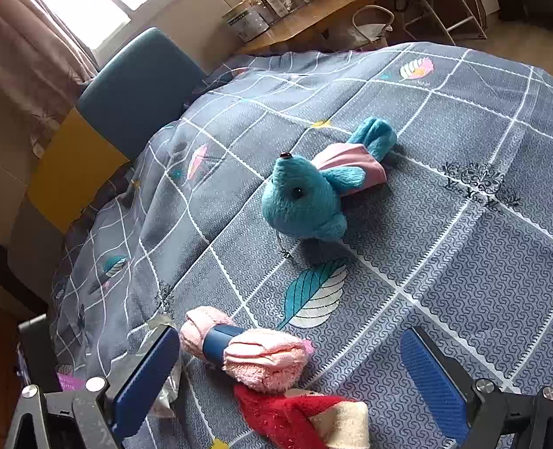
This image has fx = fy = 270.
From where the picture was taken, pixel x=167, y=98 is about 30.1 inches away.
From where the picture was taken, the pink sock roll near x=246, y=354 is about 6.8 inches away.
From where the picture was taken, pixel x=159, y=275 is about 14.5 inches away.
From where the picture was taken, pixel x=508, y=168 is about 6.4 inches away.
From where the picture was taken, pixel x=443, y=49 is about 11.5 inches away.
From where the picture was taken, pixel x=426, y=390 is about 2.9 inches away.
